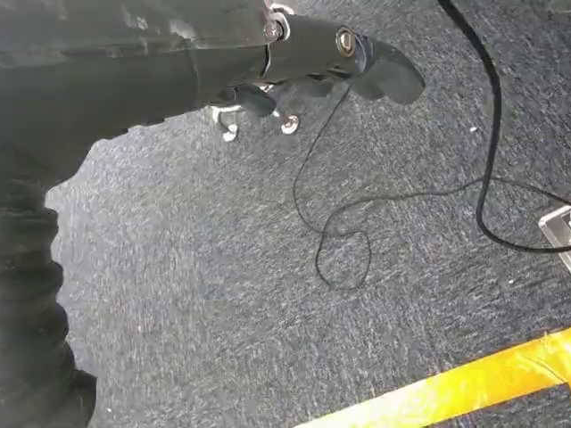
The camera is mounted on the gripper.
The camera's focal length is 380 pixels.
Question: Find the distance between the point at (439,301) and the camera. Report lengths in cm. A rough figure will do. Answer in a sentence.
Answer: In this image, the depth of the point at (439,301) is roughly 58cm.

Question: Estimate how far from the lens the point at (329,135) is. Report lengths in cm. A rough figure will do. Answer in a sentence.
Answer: Seen from the camera, the point at (329,135) lies at a depth of 83cm.

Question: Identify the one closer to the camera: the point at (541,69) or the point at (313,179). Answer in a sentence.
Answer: Of the point at (541,69) and the point at (313,179), the lower depth value goes to the point at (541,69).

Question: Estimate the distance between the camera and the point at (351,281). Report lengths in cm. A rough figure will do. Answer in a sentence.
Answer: The range from the camera to the point at (351,281) is 69cm.

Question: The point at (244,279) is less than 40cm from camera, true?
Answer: No

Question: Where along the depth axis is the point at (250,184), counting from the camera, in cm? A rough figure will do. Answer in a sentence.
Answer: The point at (250,184) lies at roughly 93cm from the camera.

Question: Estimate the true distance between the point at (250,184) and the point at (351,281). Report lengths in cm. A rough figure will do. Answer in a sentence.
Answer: distance from the point at (250,184) to the point at (351,281) is roughly 37cm

